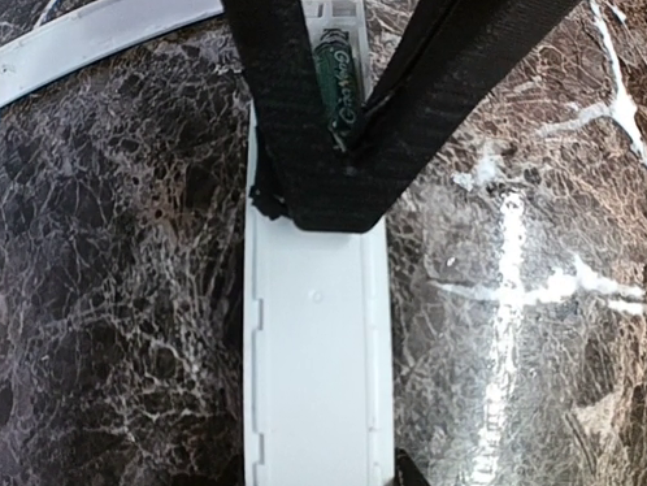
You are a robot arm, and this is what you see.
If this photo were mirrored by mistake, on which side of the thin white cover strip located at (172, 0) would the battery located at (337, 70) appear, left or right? left
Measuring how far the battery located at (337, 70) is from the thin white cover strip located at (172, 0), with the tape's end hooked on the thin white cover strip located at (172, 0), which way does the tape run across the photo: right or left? right
